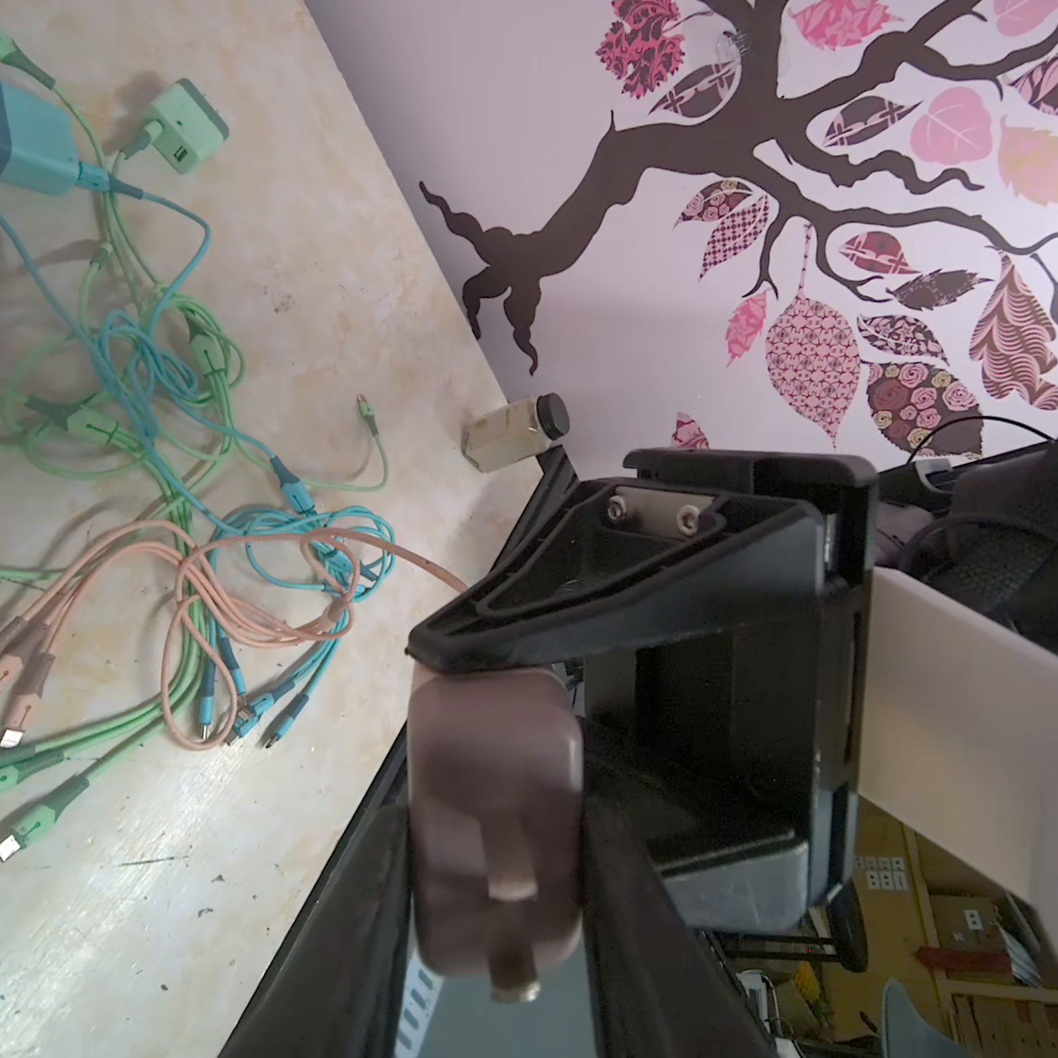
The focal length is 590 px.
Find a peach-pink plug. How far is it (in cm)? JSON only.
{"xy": [497, 814], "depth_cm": 8.6}
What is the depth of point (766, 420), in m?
0.740
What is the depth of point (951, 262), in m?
0.606
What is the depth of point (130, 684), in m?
0.307
